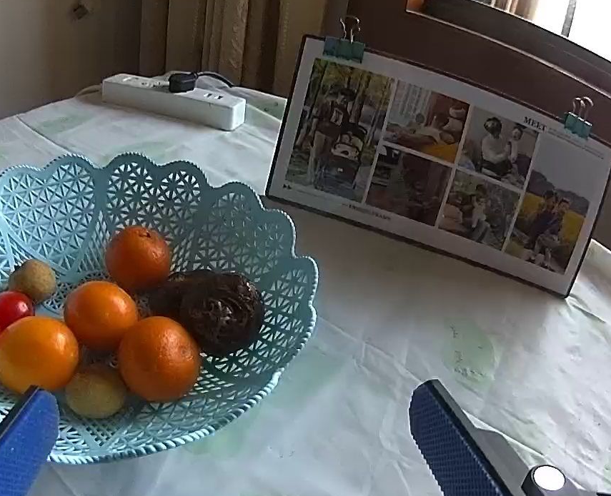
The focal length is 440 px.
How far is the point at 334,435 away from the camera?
20.4cm

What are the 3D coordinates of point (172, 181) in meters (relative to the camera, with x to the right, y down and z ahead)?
(-0.086, -0.044, 0.277)

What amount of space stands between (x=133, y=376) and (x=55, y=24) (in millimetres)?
766

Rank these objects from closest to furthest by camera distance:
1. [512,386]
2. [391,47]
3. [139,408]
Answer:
[139,408] < [512,386] < [391,47]

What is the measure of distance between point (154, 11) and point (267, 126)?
0.46 metres

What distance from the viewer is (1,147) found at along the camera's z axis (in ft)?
1.18

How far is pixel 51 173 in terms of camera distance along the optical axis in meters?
0.25

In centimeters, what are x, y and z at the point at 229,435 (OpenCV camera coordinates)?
(-3.3, 8.8, 19.0)

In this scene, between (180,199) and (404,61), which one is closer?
(180,199)

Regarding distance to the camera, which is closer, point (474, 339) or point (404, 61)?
point (474, 339)

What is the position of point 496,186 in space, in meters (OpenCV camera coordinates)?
(0.161, -0.051, 0.341)

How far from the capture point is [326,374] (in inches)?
9.24

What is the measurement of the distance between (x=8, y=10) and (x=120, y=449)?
780 millimetres

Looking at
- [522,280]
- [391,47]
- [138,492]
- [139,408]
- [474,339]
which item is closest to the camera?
[138,492]

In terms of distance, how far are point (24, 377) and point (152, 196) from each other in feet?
0.50

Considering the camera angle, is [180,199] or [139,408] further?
[180,199]

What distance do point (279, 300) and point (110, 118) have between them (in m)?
0.35

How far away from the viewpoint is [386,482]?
7.37 inches

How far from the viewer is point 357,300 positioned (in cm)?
29.1

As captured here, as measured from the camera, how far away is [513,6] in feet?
5.63

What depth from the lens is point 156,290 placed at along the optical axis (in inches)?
8.82

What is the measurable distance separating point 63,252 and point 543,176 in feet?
1.22

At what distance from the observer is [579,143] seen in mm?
318
